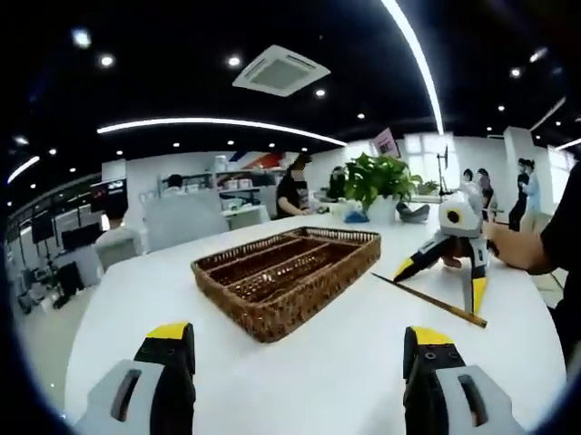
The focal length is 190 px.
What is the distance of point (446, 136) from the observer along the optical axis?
3.362 metres

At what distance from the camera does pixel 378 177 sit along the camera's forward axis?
2.292 feet

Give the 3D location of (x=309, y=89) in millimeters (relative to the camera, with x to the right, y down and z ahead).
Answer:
(133, -2550, 2621)

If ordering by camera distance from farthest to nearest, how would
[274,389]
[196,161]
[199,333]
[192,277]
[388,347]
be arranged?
[196,161] > [192,277] > [199,333] > [388,347] > [274,389]

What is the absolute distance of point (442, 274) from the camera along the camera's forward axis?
0.922 ft

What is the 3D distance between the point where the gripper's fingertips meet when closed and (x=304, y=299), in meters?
0.104

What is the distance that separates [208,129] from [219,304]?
16.338ft

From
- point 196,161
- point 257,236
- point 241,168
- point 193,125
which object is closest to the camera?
point 257,236

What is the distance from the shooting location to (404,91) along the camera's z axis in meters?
2.414

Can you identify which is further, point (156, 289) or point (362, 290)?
point (156, 289)

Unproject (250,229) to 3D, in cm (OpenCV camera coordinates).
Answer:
(-26.6, -3.0, 96.9)

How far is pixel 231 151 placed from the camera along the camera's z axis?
536.0 centimetres

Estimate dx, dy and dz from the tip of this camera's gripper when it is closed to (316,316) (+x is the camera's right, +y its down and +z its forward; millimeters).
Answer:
(22, 56, 112)

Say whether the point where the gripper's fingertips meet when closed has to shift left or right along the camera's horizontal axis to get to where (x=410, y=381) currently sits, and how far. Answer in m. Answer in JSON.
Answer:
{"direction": "right", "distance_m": 0.049}

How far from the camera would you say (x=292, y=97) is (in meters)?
2.874

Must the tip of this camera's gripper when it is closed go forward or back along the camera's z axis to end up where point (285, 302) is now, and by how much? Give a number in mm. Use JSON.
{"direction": "forward", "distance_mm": 75}

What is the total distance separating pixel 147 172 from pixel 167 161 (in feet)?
2.203

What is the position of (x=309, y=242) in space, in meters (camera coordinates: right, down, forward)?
(0.018, 0.016, 0.450)

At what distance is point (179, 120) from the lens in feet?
7.947

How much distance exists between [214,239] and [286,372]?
77.1cm

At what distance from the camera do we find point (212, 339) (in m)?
0.195

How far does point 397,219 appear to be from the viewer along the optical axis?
84.7 centimetres

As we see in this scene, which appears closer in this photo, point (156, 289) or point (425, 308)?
point (425, 308)

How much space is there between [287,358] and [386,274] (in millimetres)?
242

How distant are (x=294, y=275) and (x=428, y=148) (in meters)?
5.342

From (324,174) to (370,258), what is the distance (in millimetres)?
5842

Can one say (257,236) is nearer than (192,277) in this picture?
No
